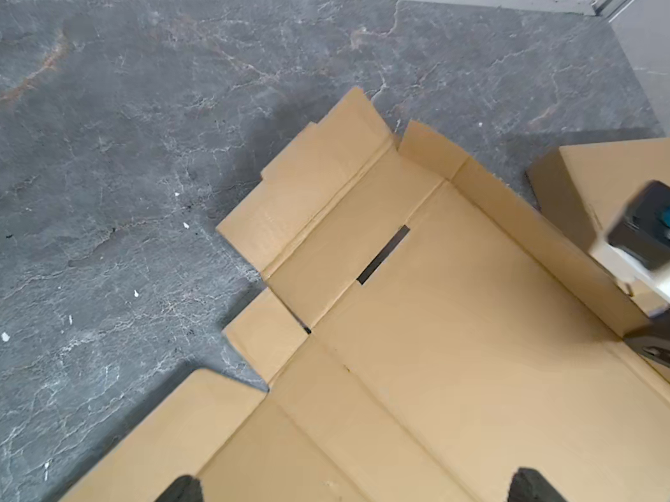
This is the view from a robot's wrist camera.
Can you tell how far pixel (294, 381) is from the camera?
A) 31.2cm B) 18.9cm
A
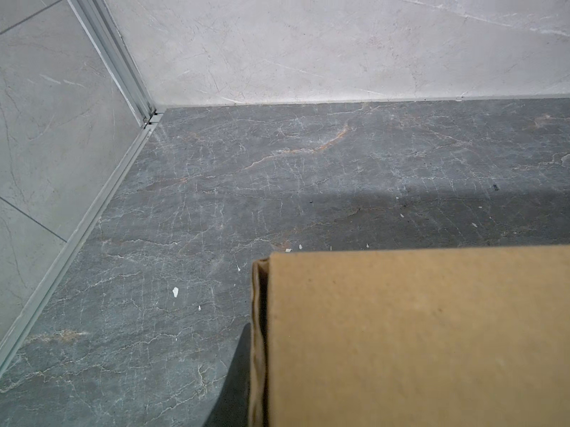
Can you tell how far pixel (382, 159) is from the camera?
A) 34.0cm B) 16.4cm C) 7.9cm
A
